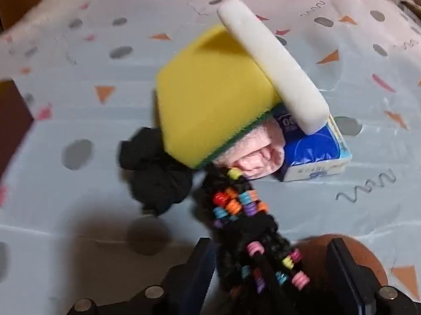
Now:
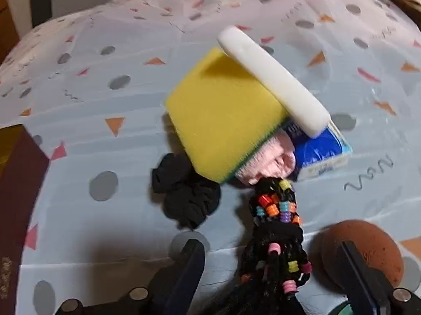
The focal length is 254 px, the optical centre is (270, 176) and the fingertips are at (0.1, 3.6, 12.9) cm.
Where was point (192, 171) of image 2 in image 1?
[162, 149]
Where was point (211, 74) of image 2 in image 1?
[207, 50]
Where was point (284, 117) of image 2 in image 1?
[275, 103]
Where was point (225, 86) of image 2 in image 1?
[217, 62]
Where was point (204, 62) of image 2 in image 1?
[203, 36]
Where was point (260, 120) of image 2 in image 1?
[247, 103]
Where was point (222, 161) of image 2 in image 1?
[196, 142]
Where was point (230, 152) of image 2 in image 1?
[207, 134]
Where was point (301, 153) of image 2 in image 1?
[291, 150]
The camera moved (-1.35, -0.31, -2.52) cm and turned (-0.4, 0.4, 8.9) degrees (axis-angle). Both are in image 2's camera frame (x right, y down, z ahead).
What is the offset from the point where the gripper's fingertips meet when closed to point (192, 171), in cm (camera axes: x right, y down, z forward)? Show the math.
Same point in image 1: (162, 149)
Lens distortion: too large to triangulate
Depth ≈ 16.8 cm
Right of the camera ≈ -5.3 cm
Down from the camera ≈ -0.4 cm
From the fingertips = (right, down, depth) - fingertips = (-5.3, -0.4, 16.8) - (0.1, 3.6, 12.9) = (-5.4, -4.0, 3.9) cm
Would the fingertips close on that exact spot? no
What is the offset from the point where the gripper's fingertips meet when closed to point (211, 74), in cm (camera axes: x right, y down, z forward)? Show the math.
Same point in image 1: (207, 50)
Lens distortion: too large to triangulate
Depth ≈ 18.3 cm
Right of the camera ≈ -4.6 cm
Down from the camera ≈ -8.0 cm
From the fingertips = (right, down, depth) - fingertips = (-4.6, -8.0, 18.3) - (0.1, 3.6, 12.9) = (-4.7, -11.6, 5.4) cm
Would the fingertips close on that exact spot? no
